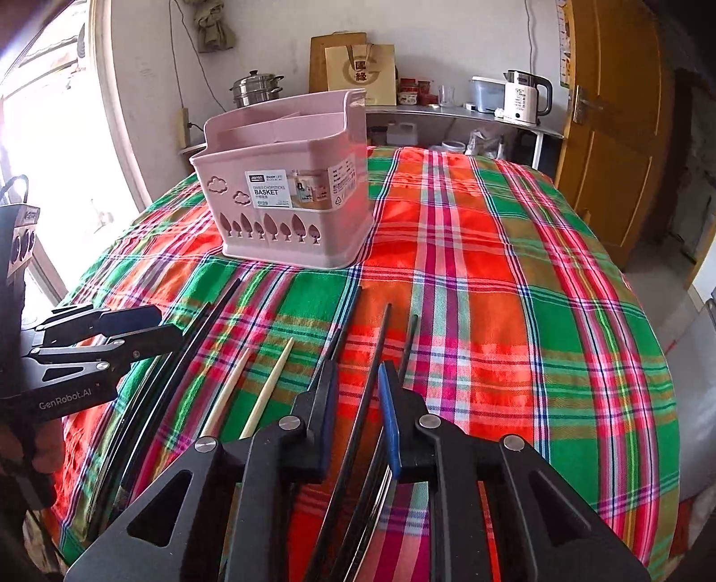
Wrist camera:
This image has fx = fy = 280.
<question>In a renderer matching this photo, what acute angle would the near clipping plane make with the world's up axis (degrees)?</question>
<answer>44</answer>
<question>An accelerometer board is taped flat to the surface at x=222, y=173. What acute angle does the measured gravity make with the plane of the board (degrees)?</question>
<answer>4</answer>
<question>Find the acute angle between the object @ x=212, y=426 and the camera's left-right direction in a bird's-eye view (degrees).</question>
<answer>76</answer>
